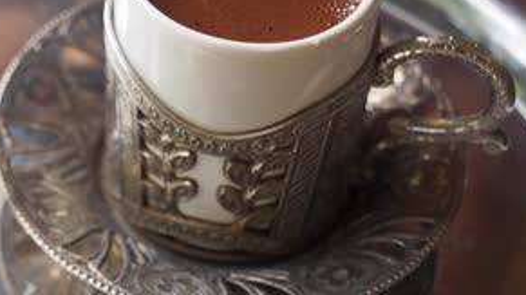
[request] Estimate, in the real 3D scene, the distance from the silver cup handle located at (450, 125) to point (159, 22).
[A] 4 centimetres
[B] 7 centimetres
[C] 12 centimetres
[reply] B
[request] Seen from the camera, which is farther off, point (159, 22) or point (78, 111)?
[A] point (159, 22)
[B] point (78, 111)
[reply] B
[request] Please report the distance between the lens and the silver cup handle located at (450, 125).
[A] 217 centimetres
[B] 73 centimetres
[C] 126 centimetres
[D] 43 centimetres
[reply] D
[request] Quick one: depth of point (371, 209)?
[A] 44 centimetres
[B] 82 centimetres
[C] 24 centimetres
[reply] A
[request] Depth estimate for point (300, 145), please.
[A] 41 centimetres
[B] 12 centimetres
[C] 22 centimetres
[reply] A
[request] Say how far point (300, 145) is from point (371, 209).
[A] 8 centimetres
[B] 4 centimetres
[reply] B
